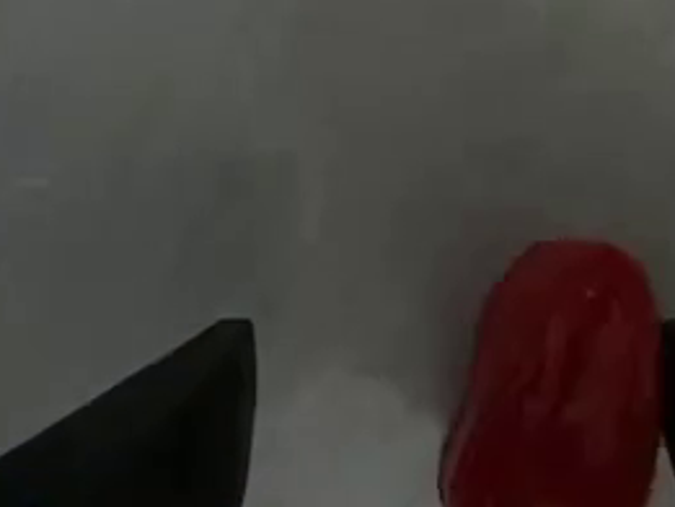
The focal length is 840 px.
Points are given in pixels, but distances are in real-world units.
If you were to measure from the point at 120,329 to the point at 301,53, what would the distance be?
5.2cm

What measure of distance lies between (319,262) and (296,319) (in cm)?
1.0

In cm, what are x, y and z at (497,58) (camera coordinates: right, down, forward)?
(2.4, -2.9, 12.3)

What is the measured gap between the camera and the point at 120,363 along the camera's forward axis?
13.8cm

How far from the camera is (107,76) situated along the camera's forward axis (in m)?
0.127

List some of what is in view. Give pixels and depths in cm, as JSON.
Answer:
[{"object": "small red pepper", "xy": [559, 394], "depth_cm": 10.0}]

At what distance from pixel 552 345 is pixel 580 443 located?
0.040 feet

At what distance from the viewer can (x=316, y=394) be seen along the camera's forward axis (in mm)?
137

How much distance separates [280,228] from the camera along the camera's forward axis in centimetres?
13.1

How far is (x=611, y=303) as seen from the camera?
0.339ft

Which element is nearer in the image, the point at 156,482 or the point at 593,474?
the point at 156,482

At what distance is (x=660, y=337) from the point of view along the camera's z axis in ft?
0.340

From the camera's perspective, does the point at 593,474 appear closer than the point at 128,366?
Yes

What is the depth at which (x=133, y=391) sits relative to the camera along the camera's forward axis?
0.084m

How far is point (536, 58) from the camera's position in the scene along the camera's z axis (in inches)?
4.81

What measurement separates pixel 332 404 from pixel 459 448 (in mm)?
32

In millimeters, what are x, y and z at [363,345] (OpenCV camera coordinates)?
(4, 15, 134)
